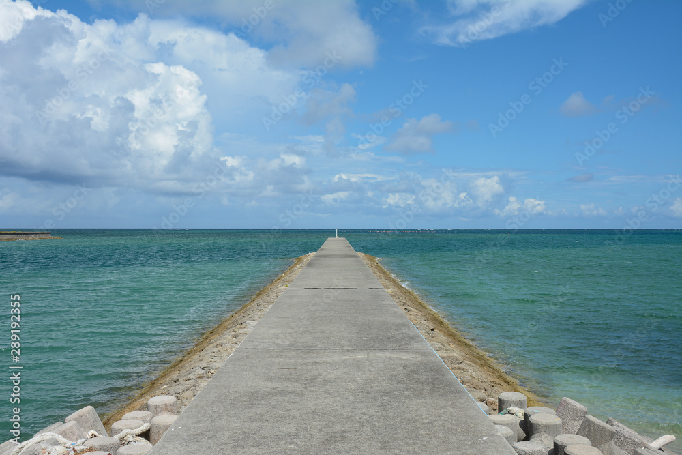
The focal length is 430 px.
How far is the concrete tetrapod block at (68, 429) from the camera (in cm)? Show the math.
Opposite edges: (52, 432), (75, 421)
True span ≈ 22.8 cm
Span in pixels = √((75 - 52)² + (432 - 421)²) = 25 px
Depth = focal length × true span / span in pixels = 430 × 22.8 / 25 = 392.2 cm
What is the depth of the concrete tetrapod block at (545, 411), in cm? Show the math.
Opposite edges: (524, 422), (561, 421)
True span ≈ 35.1 cm
Span in pixels = √((561 - 524)² + (422 - 421)²) = 37 px
Depth = focal length × true span / span in pixels = 430 × 35.1 / 37 = 407.9 cm
